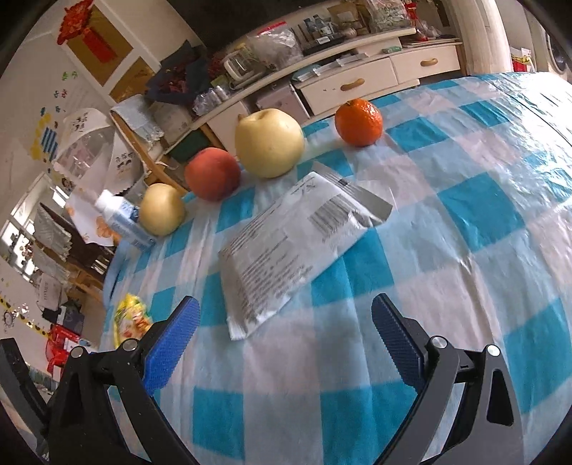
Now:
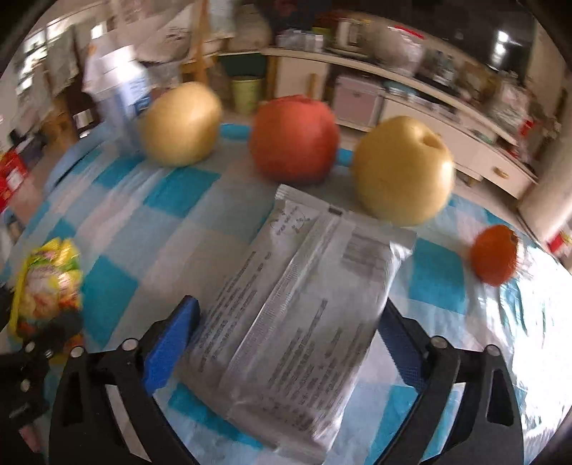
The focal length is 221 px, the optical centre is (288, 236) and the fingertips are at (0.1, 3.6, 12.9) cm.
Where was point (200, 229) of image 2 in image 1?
[195, 244]
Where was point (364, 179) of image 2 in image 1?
[247, 167]
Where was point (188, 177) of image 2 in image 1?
[180, 231]
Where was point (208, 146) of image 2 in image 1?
[180, 211]
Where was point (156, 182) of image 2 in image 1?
[166, 245]
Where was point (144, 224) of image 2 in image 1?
[170, 264]
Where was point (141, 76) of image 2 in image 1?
[123, 200]
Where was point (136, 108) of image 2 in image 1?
[133, 218]
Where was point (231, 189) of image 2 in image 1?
[201, 219]
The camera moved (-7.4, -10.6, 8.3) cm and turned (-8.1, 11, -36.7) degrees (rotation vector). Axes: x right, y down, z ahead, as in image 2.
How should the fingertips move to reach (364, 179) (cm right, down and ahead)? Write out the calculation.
Same point in image 1: (247, 167)
Lens distortion: small
Without the rotation = (247, 167) rotated by (8.1, -11, 36.7) degrees = (266, 104)
Parallax in x = 266 - 364 = -98 px
Pixels from centre = 266 - 288 = -22 px
Depth = (focal length * move right - pixels from centre * move ahead) / parallax = (221 * (-7.4) - (-22) * 8.3) / (-98) = (-1635.4 - (-182.6)) / (-98) = -1452.8 / (-98) = 14.8 cm
Right of the camera: about 5.5 cm
Down from the camera: about -4.2 cm
From the fingertips = (right, down, depth) - fingertips = (5.5, -4.2, 14.8) - (0.1, 3.6, 12.9) = (5.4, -7.8, 1.9) cm
If I closed now, would that point be between the fingertips? no
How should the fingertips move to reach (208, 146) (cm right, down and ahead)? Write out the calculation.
Same point in image 1: (180, 211)
Lens distortion: too large to triangulate
Depth: about 17.7 cm
Right of the camera: about -7.2 cm
Down from the camera: about -8.1 cm
From the fingertips = (right, down, depth) - fingertips = (-7.2, -8.1, 17.7) - (0.1, 3.6, 12.9) = (-7.3, -11.7, 4.8) cm
If I closed now, would that point be between the fingertips? no
